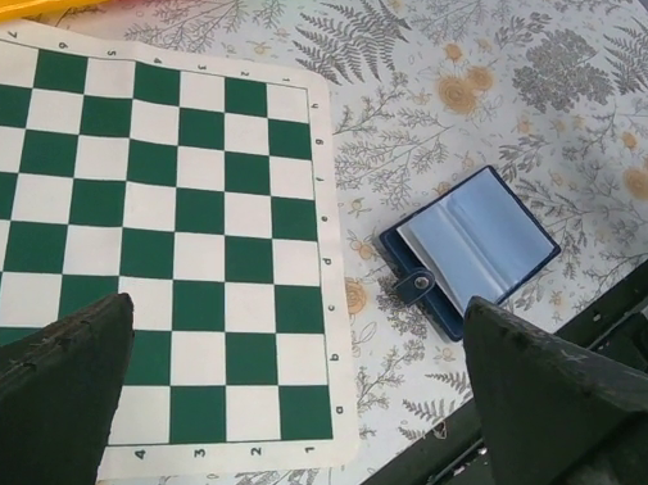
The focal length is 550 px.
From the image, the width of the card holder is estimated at 10.2 centimeters.
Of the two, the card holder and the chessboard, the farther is the card holder.
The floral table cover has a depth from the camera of 58.8 centimeters.
